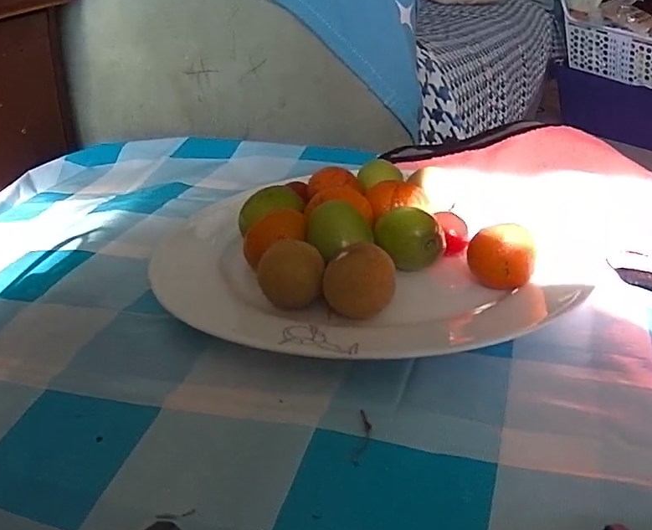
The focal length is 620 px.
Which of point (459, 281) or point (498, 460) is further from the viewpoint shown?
point (459, 281)

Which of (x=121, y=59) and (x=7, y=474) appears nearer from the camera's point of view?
(x=7, y=474)

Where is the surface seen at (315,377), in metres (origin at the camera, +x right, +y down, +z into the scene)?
(-0.004, 0.039, 0.213)

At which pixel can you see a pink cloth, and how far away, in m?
(565, 164), 0.358 m

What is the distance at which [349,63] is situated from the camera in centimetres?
45.7

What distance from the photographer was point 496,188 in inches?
13.67

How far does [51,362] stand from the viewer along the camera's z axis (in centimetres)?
24.0

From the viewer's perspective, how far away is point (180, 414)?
20.4cm

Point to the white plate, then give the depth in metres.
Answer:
[229, 316], 0.237 metres

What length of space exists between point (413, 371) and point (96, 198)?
31.1 cm

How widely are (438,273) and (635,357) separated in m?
0.092

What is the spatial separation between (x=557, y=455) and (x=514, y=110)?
1.075 m

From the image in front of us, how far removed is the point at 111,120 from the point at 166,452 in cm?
44.3

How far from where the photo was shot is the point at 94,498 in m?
0.171

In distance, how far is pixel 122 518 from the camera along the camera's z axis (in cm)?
16.3

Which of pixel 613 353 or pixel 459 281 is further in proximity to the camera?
pixel 459 281

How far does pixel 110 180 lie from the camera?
0.477m

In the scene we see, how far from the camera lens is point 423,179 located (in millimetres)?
343

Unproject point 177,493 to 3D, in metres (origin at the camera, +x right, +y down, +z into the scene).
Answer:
(-0.045, 0.065, 0.171)
